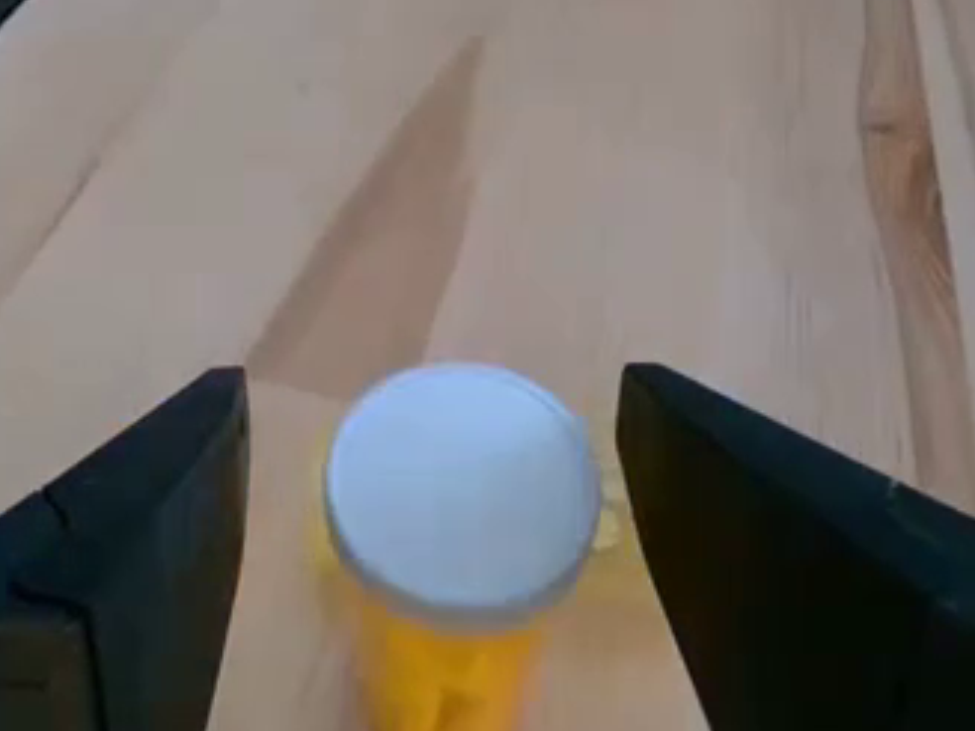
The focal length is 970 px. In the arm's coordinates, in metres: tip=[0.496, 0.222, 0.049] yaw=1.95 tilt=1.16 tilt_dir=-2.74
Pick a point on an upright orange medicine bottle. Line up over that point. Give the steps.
Upright orange medicine bottle: pixel (453, 551)
Going straight down, the gripper lands at: (450, 402)
Error right in the picture ≈ -0.002 m
Error up in the picture ≈ -0.023 m
Picture right, in the arm's axes = (cos(yaw), sin(yaw)) = (cos(1.95), sin(1.95)) = (-0.370, 0.929)
Picture up, in the arm's axes = (-sin(yaw), cos(yaw)) = (-0.929, -0.370)
Move = error right * picture right + error up * picture up = -0.002 * (-0.370, 0.929) + (-0.023) * (-0.929, -0.370) = (0.022, 0.007) m
Target = tip + move = (0.496, 0.222) + (0.022, 0.007) = (0.518, 0.229) m
Length of the move = sqrt(0.022^2 + 0.007^2) = 0.023 m
Lined up before the move (within 0.02 m)? 0.023 >= 0.02, so no
